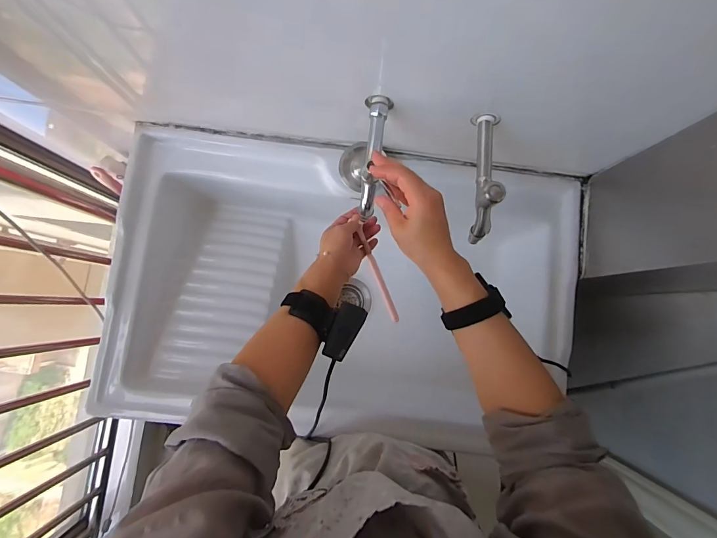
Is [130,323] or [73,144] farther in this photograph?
[73,144]

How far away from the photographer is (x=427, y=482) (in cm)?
47.0

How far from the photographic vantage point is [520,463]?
1.120 ft

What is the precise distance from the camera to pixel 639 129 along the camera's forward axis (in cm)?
53.2

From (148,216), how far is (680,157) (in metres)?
1.107

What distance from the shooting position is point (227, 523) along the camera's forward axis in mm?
251

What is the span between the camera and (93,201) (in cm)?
97.7

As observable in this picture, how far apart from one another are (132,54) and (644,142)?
47.94 inches

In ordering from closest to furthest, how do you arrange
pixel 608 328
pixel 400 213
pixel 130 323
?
pixel 400 213 → pixel 130 323 → pixel 608 328

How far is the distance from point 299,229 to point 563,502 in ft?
2.297

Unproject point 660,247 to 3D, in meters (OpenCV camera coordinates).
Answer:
(0.678, -0.049, 0.802)

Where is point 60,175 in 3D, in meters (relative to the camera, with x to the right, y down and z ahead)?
(-0.731, -0.231, 0.922)

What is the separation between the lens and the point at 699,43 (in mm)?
417

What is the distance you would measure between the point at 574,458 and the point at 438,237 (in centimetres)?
23.7

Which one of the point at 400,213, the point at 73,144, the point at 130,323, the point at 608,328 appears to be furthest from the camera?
the point at 73,144

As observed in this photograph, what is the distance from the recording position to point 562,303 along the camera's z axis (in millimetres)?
663

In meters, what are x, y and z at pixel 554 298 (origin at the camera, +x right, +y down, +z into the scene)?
(0.363, 0.053, 0.670)

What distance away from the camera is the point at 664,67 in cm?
46.1

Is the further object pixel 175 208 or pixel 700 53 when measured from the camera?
pixel 175 208

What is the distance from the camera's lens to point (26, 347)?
854 millimetres

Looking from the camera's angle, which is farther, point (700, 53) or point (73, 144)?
point (73, 144)

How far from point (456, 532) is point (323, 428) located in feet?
1.202

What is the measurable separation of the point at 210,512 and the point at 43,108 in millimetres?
966
